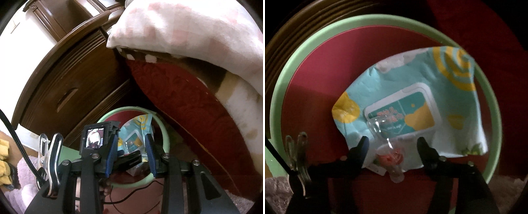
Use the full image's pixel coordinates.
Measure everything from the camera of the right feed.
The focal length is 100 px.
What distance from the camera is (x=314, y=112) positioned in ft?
0.335

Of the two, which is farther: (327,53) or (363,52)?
(363,52)

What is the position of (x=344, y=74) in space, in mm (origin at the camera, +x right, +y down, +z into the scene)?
(-64, -51, 119)

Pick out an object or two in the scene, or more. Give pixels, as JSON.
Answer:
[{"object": "small clear bottle", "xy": [391, 158]}, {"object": "green-rimmed bin", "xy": [306, 48]}]

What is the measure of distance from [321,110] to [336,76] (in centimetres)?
5.0

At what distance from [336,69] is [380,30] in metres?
0.068

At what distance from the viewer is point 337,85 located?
4.87 inches

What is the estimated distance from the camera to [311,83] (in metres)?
0.081

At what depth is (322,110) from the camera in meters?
0.116

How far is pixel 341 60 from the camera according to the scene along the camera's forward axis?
0.095 m

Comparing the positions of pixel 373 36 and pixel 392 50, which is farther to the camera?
pixel 392 50

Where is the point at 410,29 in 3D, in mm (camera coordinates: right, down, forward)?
(19, -86, 77)

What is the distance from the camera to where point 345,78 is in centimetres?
12.5

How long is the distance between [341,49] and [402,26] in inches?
2.64

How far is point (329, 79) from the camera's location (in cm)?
10.3

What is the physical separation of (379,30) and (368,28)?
0.012 metres

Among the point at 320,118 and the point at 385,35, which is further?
the point at 320,118

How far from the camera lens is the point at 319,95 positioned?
10.1 cm
